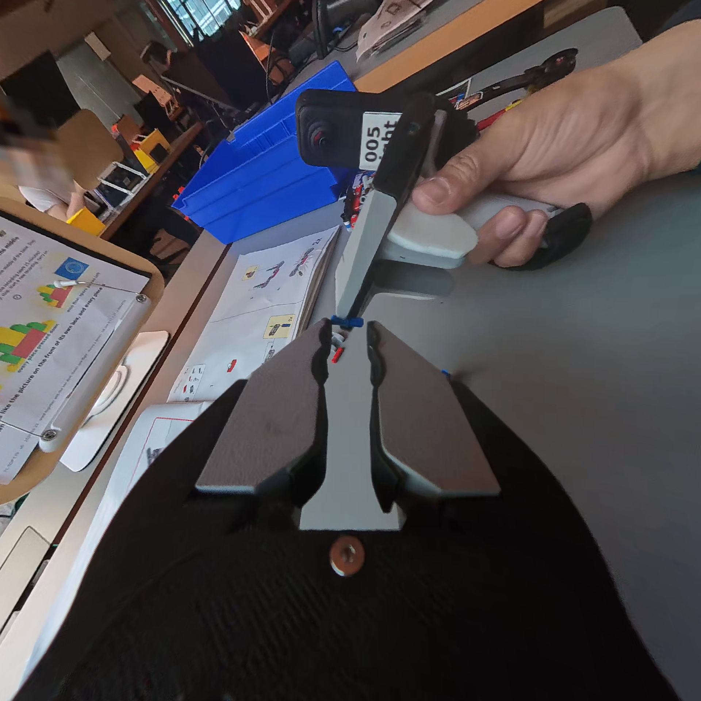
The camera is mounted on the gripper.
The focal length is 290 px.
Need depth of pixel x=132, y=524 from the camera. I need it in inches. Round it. 2 inches
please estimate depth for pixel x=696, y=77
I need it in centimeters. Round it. 14 centimeters
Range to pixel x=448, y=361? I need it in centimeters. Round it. 21 centimeters
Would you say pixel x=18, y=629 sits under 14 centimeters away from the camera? no
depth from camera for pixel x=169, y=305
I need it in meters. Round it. 0.55 meters
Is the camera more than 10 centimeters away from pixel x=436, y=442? no
